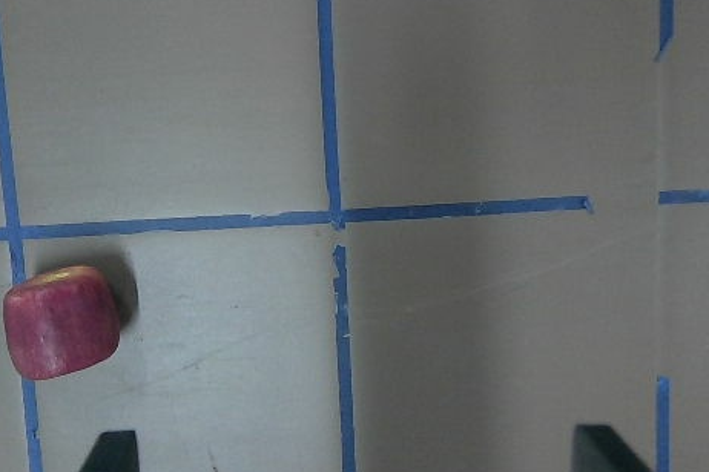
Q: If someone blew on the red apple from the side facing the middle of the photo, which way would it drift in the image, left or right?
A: Left.
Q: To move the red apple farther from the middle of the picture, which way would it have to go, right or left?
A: Left.
